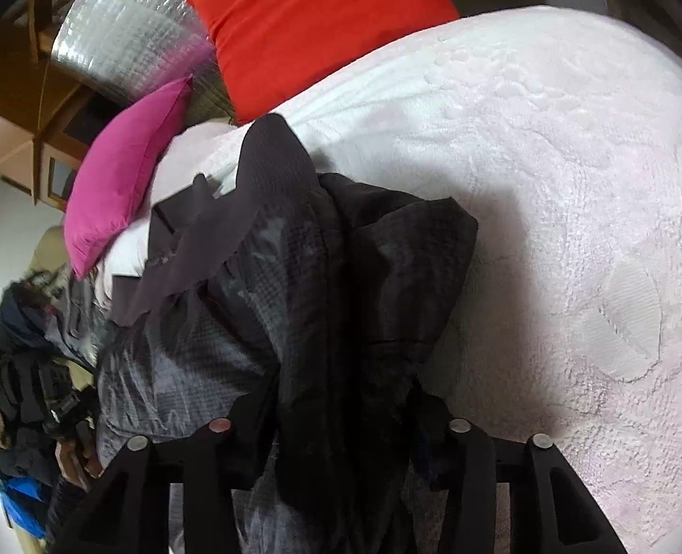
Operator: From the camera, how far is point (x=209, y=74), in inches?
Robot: Depth: 21.5 inches.
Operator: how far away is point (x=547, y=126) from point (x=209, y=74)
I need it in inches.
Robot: Looks like 29.6 inches.
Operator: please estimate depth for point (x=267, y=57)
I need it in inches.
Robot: Somewhere near 13.1 inches.
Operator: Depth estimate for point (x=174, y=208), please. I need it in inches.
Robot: About 13.0 inches from the camera.
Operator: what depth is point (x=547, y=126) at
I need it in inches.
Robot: That's 4.7 inches.
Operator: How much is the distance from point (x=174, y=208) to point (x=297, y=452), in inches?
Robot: Looks like 14.2 inches.
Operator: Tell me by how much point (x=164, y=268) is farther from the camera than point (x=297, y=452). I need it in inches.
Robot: My estimate is 6.4 inches.
